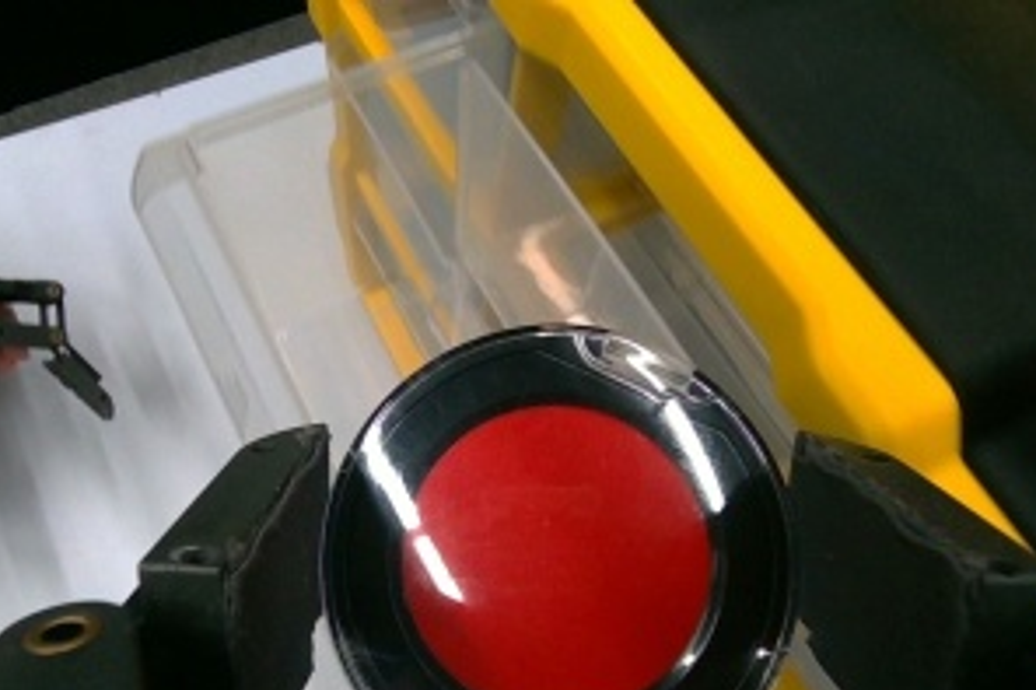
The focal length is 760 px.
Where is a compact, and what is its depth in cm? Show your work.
Position in the image: (561, 604)
Opposite edges: (323, 567), (792, 567)
Apparent size = 792 - 323 = 469 px
Real size ≈ 5.2 cm
Depth = focal length * real size / apparent size = 760 * 5.2 / 469 = 8.4 cm
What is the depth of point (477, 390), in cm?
8.5
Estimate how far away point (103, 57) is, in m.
1.158
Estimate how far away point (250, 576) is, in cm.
6.8
